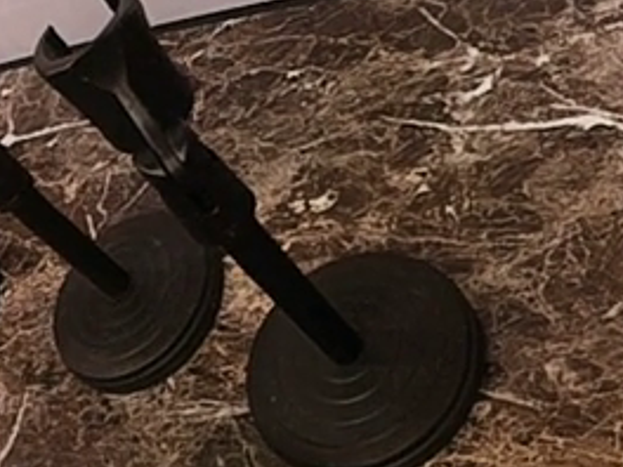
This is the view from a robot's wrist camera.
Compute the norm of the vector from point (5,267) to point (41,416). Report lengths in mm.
128mm
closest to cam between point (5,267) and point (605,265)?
point (605,265)
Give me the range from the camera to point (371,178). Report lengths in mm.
432mm
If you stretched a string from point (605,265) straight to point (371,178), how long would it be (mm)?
139mm
